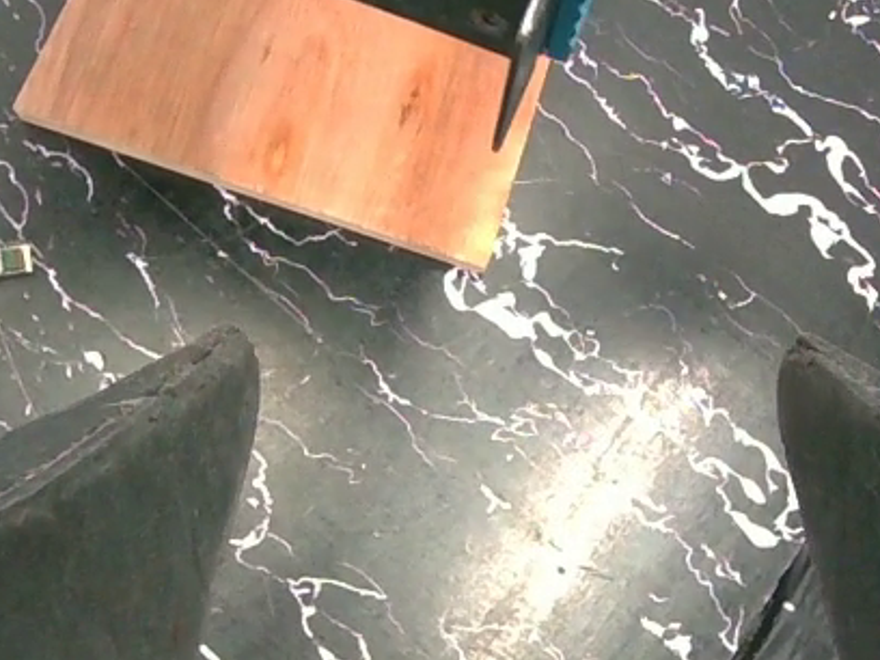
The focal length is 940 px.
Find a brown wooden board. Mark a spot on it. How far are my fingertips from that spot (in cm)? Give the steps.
Where the fingertips would meet: pixel (513, 345), depth ~ 14.9 cm
Brown wooden board: pixel (218, 72), depth ~ 43.1 cm
Ahead = object depth - fingertip depth = 43.1 - 14.9 = 28.2 cm
Right of the fingertips ~ -14.1 cm
Down from the fingertips ~ -9.2 cm
Distance = sqrt(ahead**2 + right**2 + down**2) = sqrt(28.2**2 + (-14.1)**2 + (-9.2)**2) = 32.8 cm
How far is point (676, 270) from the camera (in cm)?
47.2
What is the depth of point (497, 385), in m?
0.436
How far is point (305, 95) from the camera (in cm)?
43.7
